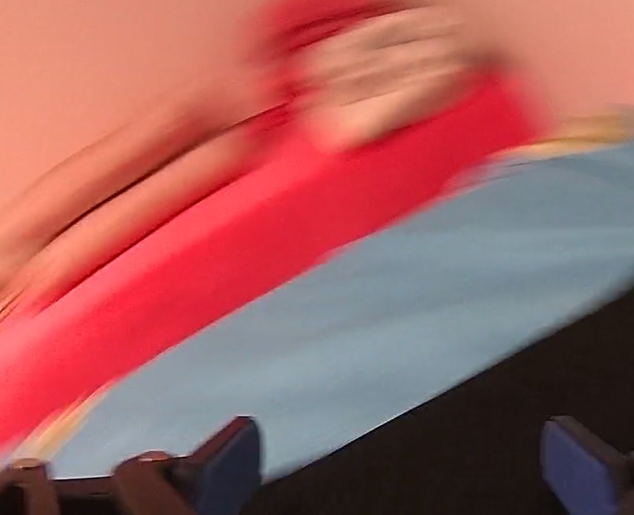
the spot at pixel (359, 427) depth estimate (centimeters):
32.4
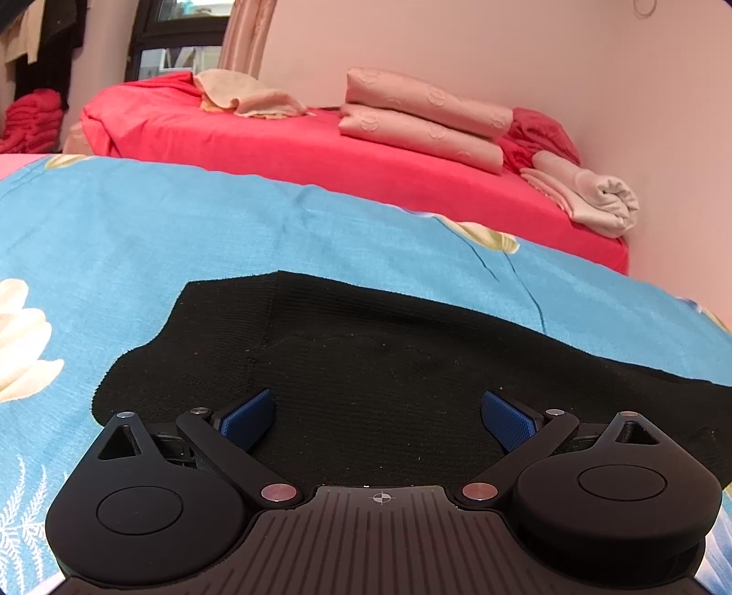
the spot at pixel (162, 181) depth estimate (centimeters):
30.2
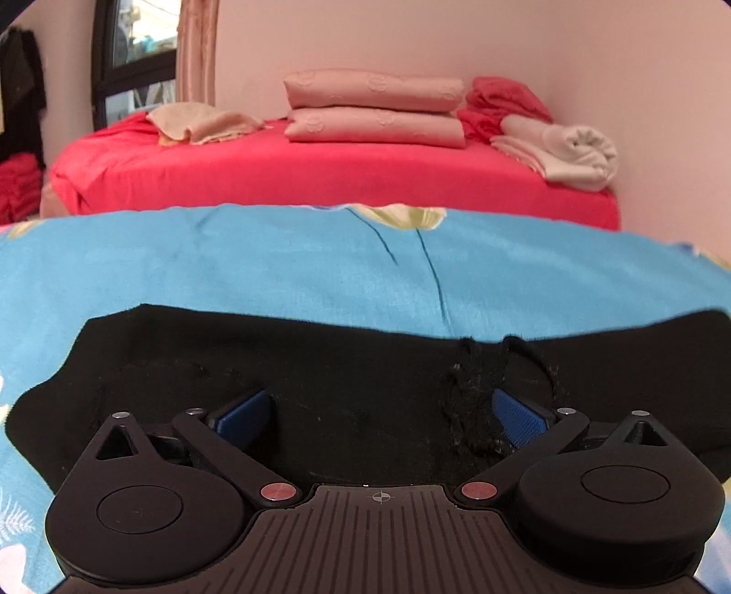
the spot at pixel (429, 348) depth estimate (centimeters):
17.7
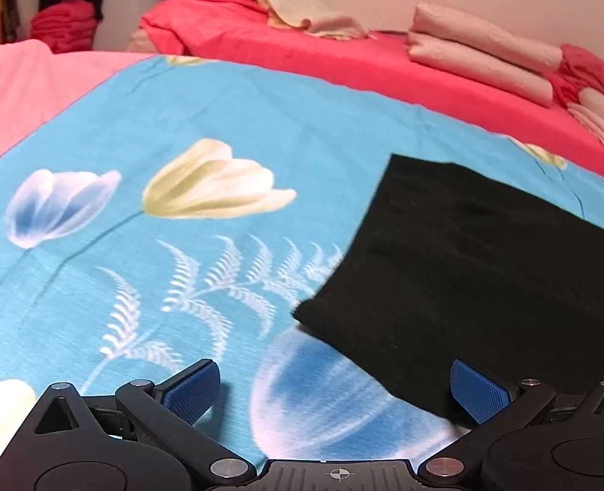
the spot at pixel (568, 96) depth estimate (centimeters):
104.9
